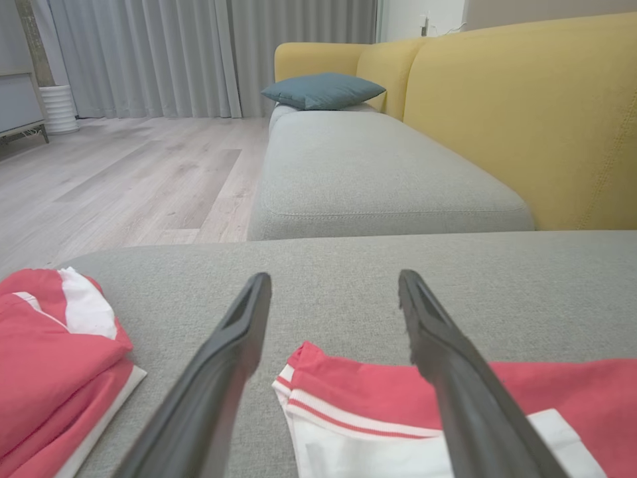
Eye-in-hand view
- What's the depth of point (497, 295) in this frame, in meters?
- 0.292 meters
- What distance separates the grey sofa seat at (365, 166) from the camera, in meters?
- 0.699 meters
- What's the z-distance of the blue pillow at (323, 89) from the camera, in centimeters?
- 157.8 centimeters
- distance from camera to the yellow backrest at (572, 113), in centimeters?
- 57.4 centimeters
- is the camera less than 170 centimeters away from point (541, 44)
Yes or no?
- yes
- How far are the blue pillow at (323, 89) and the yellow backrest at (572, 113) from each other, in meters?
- 1.198 meters
